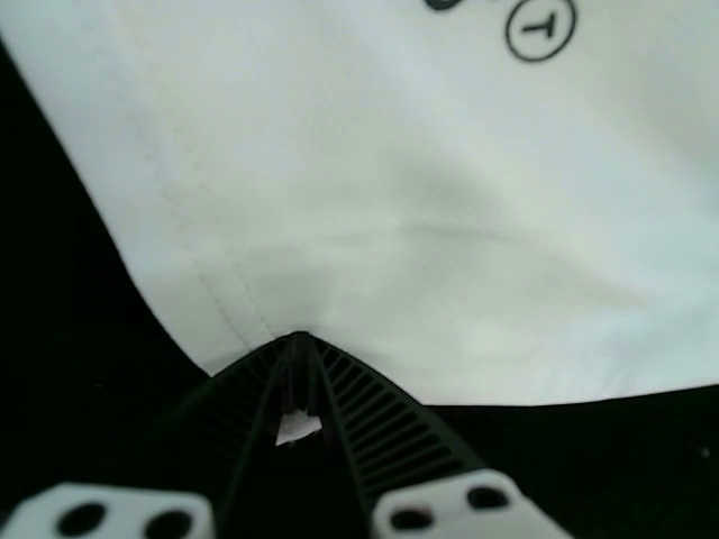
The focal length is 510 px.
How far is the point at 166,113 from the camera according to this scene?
127mm

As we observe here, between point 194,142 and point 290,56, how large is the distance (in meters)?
0.03

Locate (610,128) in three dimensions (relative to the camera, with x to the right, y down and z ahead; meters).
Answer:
(0.069, -0.035, 0.134)

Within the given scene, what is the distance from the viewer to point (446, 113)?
12.9 cm

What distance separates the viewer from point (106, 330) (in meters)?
0.15

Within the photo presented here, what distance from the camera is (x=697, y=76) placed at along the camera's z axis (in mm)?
125

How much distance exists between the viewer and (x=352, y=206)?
139mm

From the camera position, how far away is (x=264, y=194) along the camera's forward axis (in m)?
0.14

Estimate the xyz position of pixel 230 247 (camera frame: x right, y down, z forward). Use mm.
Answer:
(-32, -4, 140)

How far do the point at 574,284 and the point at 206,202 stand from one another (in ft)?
0.35

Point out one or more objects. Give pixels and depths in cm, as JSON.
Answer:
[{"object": "white shirt", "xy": [427, 202], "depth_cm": 13.9}]

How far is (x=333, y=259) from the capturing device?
14.3 cm

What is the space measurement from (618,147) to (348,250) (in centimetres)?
7.7

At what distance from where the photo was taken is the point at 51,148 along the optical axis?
13.2 centimetres

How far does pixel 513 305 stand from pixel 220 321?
0.09 meters

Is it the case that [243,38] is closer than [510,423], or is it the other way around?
[243,38]
